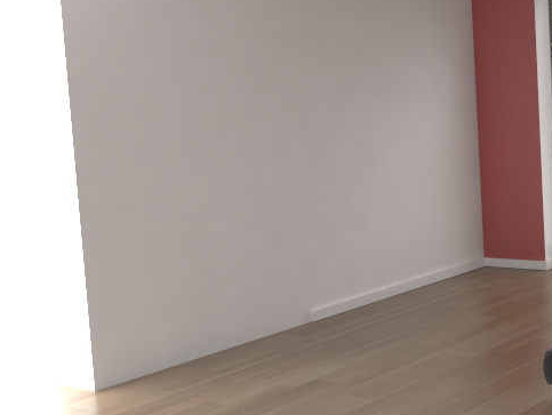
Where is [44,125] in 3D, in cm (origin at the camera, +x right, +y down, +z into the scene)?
(-106, -38, 480)

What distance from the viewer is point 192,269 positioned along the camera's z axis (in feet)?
17.1

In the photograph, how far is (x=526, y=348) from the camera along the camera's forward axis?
488cm

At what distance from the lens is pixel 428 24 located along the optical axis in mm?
6647

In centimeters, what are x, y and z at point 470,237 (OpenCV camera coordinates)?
(137, 21, 708)

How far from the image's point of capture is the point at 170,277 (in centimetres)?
510

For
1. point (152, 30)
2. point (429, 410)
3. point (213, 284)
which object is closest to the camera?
point (429, 410)

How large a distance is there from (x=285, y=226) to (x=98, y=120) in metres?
1.36

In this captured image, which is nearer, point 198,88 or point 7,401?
point 7,401

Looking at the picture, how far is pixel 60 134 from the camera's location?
15.5ft

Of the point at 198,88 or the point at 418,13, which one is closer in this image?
the point at 198,88

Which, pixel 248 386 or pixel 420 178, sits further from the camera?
pixel 420 178

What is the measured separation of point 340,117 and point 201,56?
1125mm

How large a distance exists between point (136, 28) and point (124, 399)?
1729 mm

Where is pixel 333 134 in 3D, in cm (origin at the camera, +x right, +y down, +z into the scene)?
(34, -43, 597)

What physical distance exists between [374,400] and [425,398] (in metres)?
0.22

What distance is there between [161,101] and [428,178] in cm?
230

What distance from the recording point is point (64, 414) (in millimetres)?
4472

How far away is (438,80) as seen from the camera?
266 inches

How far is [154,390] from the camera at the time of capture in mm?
4716

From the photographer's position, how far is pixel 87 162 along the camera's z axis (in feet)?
15.5

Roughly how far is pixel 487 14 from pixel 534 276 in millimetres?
1852

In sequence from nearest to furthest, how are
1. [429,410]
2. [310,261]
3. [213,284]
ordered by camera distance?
[429,410]
[213,284]
[310,261]
